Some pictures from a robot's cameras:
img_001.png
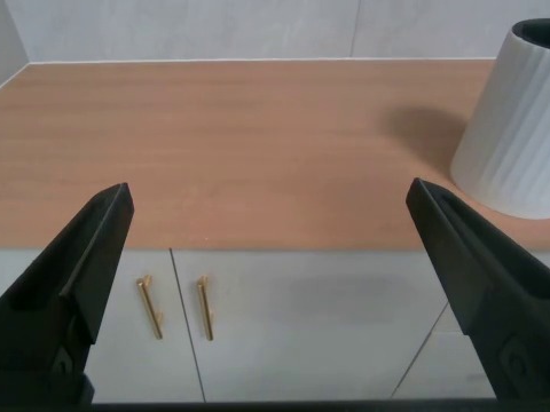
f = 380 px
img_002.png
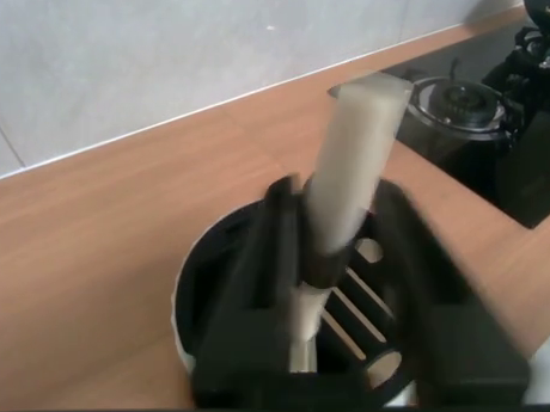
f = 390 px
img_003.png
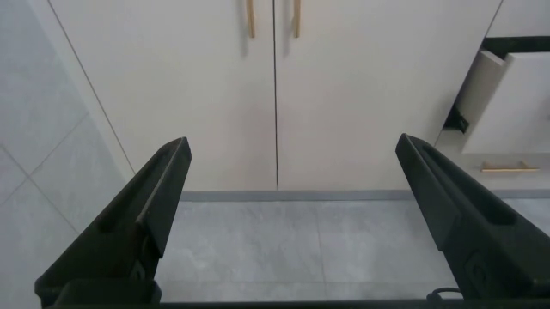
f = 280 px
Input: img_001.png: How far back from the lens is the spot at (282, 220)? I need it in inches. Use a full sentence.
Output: From where the picture was taken, the spot at (282, 220) is about 18.5 inches away.
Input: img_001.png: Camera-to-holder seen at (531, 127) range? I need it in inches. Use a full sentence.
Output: The holder seen at (531, 127) sits 16.9 inches from the camera.
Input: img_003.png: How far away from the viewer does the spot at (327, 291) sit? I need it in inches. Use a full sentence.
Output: The camera's distance to the spot at (327, 291) comes out to 30.0 inches.
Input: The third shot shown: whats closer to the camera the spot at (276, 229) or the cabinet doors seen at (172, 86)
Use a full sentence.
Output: Measured from the camera, the closer of the spot at (276, 229) and the cabinet doors seen at (172, 86) is the cabinet doors seen at (172, 86).
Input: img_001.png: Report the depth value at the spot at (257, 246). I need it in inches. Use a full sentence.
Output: The spot at (257, 246) is at a depth of 17.4 inches.
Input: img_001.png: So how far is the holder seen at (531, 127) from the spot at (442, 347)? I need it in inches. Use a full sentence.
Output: In the real scene, the holder seen at (531, 127) and the spot at (442, 347) are separated by 17.3 inches, point to point.
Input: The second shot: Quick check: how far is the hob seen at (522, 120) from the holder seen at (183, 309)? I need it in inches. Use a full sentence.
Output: In the real scene, the hob seen at (522, 120) and the holder seen at (183, 309) are separated by 24.0 inches, point to point.
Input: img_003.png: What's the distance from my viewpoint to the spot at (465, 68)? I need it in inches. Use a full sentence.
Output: The z-distance from the camera to the spot at (465, 68) is 22.7 inches.
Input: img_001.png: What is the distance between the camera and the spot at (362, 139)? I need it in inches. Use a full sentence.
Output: The depth of the spot at (362, 139) is 24.5 inches.
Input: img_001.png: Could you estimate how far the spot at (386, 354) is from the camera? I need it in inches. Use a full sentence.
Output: The estimated depth of the spot at (386, 354) from the camera is 28.0 inches.
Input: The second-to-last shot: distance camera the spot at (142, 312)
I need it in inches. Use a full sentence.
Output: The spot at (142, 312) sits 16.2 inches from the camera.
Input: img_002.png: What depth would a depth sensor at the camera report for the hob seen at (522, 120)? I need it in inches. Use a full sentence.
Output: Seen from the camera, the hob seen at (522, 120) lies at a depth of 23.0 inches.
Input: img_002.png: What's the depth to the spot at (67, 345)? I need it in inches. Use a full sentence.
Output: The range from the camera to the spot at (67, 345) is 15.2 inches.
